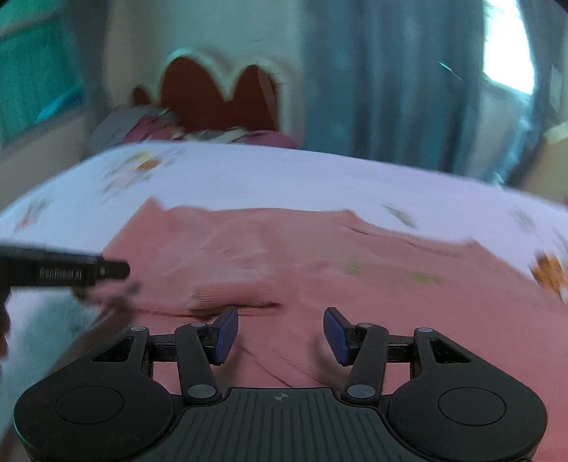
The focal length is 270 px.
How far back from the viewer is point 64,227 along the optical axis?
372 millimetres

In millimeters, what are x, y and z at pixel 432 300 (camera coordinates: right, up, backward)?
(142, -64, -223)

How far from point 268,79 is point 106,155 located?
36.96 inches

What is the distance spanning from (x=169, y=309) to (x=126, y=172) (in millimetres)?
473

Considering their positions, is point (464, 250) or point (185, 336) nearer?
point (185, 336)

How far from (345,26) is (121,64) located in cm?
172.4

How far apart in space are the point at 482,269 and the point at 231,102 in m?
1.516

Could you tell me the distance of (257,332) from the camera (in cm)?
20.5

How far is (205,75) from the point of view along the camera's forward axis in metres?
1.400

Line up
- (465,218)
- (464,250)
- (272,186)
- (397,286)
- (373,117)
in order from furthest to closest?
1. (373,117)
2. (272,186)
3. (465,218)
4. (464,250)
5. (397,286)

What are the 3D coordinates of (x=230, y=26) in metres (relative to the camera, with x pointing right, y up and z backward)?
(-0.302, 1.198, -1.224)

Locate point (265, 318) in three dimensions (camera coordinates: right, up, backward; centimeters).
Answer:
(-1.5, -7.3, -21.6)

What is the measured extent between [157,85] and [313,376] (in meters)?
2.049

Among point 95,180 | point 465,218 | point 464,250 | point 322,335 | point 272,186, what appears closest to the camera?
point 322,335

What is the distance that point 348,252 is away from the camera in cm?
29.0

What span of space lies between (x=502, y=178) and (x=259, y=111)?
129.3 centimetres

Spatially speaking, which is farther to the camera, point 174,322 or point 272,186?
point 272,186

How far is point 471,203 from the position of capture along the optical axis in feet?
1.242

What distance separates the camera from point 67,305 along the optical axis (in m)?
0.231

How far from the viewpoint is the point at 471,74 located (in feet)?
2.549

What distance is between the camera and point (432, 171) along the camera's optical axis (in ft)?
3.628

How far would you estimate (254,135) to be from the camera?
1448 mm

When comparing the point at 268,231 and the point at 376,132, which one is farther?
the point at 376,132
